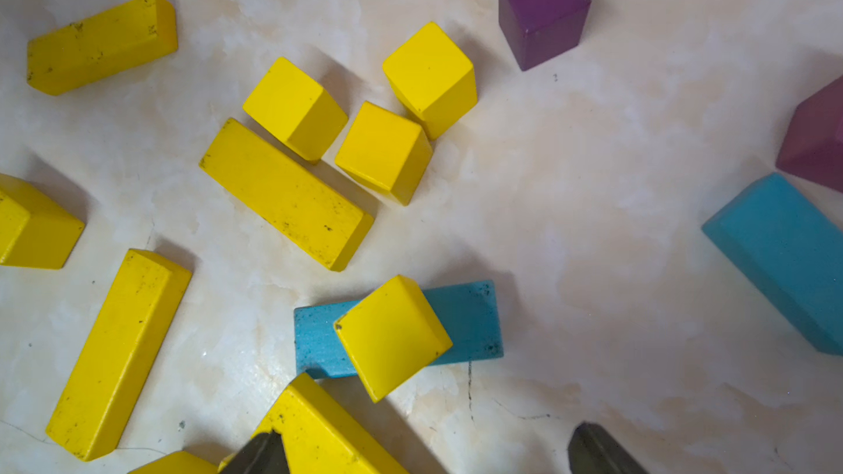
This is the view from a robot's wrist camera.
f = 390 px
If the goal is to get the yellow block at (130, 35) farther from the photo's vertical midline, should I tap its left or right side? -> right
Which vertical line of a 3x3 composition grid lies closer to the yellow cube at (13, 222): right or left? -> left
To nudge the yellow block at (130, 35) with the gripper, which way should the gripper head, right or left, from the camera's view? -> left
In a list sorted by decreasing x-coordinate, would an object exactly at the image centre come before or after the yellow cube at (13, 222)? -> before
